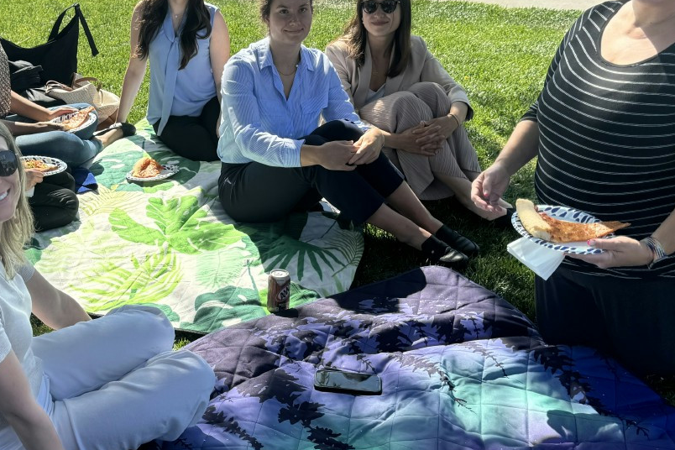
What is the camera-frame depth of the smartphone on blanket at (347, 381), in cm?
360.7
